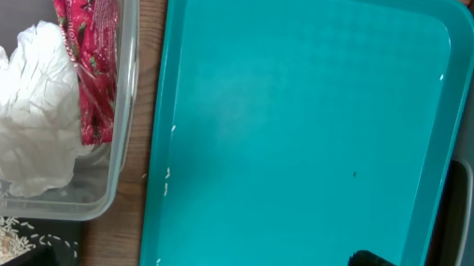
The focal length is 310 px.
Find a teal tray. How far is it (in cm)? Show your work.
Position in the image: (307, 126)
Edges: (151, 143), (447, 170)
Size in pixels = √((447 - 151)² + (170 - 143)²) = 297 px
Actual size ≈ 30.4 cm
Distance from the camera = focal length × actual size / size in pixels = 310 × 30.4 / 297 = 31.7 cm
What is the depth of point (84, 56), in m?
0.23
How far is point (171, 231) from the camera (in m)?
0.30
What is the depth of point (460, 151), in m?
0.31
